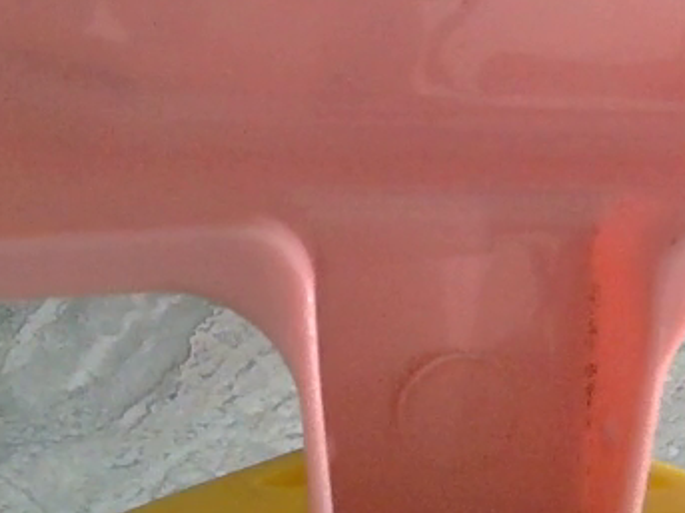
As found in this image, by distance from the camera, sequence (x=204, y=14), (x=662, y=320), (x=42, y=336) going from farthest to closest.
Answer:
1. (x=42, y=336)
2. (x=204, y=14)
3. (x=662, y=320)

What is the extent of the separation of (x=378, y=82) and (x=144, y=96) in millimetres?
28

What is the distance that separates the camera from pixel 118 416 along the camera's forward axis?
5.51 inches

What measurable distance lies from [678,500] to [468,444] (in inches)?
1.02

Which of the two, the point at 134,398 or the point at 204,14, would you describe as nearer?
the point at 204,14

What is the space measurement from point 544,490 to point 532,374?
10 mm

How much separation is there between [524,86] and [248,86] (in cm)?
3.4

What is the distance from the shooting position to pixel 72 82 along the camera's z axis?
0.094m

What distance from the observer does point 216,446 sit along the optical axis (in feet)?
0.479

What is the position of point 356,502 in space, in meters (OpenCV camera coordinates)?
(0.001, 0.019, 0.065)

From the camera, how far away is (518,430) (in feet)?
0.202

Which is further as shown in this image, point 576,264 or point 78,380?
point 78,380

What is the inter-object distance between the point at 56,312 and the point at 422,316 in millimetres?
84

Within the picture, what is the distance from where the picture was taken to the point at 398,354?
0.198 feet

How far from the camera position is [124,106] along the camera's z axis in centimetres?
9.4

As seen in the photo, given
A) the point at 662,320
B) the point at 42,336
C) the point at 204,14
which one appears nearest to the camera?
the point at 662,320

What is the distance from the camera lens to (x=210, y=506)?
7.7 centimetres

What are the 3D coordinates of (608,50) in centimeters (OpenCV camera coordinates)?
(3.3, -2.6, 9.3)

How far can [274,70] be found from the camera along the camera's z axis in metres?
0.095

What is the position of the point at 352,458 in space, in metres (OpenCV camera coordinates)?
(0.001, 0.016, 0.063)

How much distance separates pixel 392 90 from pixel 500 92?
0.013 m

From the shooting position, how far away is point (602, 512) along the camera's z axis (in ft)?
0.202
